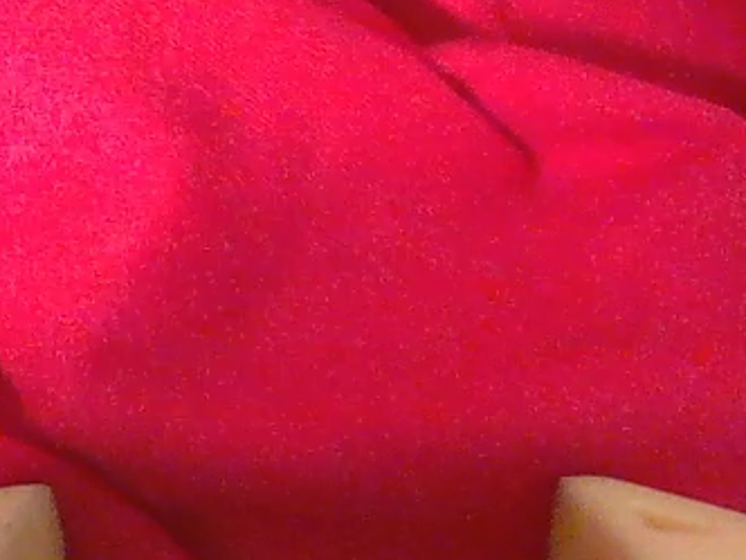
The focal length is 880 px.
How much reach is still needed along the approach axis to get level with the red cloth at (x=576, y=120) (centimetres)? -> 4.1 centimetres
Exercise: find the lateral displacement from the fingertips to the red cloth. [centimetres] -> right 3.7 centimetres
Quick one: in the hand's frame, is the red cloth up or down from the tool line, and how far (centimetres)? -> up 3.0 centimetres
